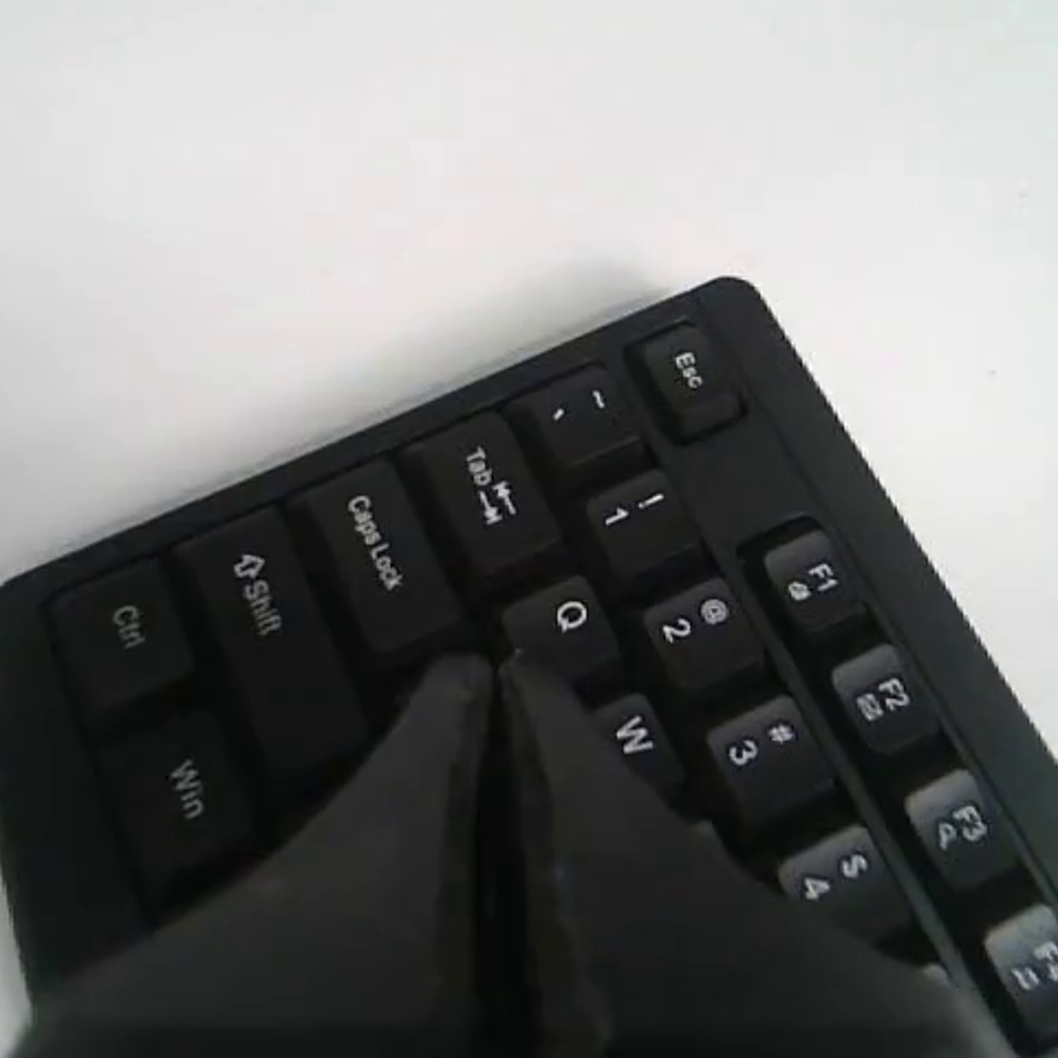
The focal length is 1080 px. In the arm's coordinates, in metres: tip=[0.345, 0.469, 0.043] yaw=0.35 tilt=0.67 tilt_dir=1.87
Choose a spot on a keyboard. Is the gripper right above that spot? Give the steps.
Keyboard: pixel (644, 508)
Where the gripper would land: (467, 802)
Offset right in the picture ≈ 0.025 m
Offset up in the picture ≈ 0.043 m
Picture right, in the arm's axes = (cos(yaw), sin(yaw)) = (cos(0.35), sin(0.35)) = (0.939, 0.343)
Picture up, in the arm's axes = (-sin(yaw), cos(yaw)) = (-0.343, 0.939)
Move = offset right · picture right + offset up · picture up = 0.025 · (0.939, 0.343) + 0.043 · (-0.343, 0.939) = (0.009, 0.049) m
Goal = tip + move = (0.345, 0.469) + (0.009, 0.049) = (0.354, 0.518) m
Distance to move = √(0.009² + 0.049²) = 0.050 m
Lined up (within 0.02 m)? 0.050 ≥ 0.02, so no
